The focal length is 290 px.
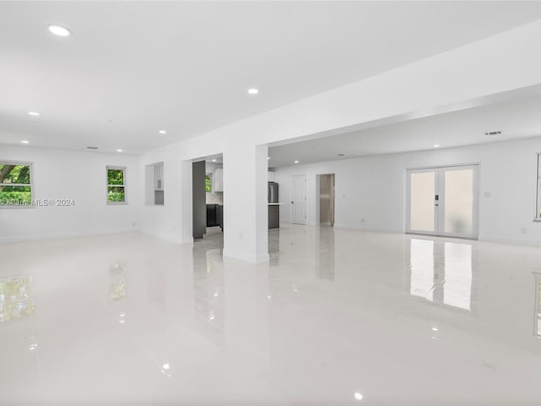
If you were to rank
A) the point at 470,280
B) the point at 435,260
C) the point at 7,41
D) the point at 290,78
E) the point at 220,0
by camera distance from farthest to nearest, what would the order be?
the point at 435,260 > the point at 470,280 > the point at 290,78 > the point at 7,41 > the point at 220,0

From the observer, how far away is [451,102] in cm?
281

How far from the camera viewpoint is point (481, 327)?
268cm

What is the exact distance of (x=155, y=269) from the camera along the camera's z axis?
15.1 ft

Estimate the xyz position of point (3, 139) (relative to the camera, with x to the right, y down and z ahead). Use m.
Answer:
(-6.42, -1.52, 6.60)

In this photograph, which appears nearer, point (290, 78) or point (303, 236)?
point (290, 78)

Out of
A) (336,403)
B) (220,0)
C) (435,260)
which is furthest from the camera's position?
(435,260)

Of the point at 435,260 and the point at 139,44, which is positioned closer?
the point at 139,44

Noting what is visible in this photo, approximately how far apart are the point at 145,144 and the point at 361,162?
6.96 metres

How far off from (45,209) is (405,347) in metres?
9.21

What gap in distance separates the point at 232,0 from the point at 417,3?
135 cm

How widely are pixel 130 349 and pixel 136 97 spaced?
326 centimetres

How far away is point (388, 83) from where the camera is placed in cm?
326

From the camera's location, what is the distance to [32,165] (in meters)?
7.57

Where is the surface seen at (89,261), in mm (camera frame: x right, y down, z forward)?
(-3310, 1067, 5085)

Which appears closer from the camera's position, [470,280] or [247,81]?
[247,81]

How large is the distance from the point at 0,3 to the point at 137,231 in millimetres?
8161

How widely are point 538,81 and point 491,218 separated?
20.9ft

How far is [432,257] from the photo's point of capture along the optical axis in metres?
5.61

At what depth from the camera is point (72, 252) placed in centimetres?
594

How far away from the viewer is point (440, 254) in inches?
231

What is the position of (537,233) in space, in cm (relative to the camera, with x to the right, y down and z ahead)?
(614, 71, 694)

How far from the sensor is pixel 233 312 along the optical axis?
115 inches
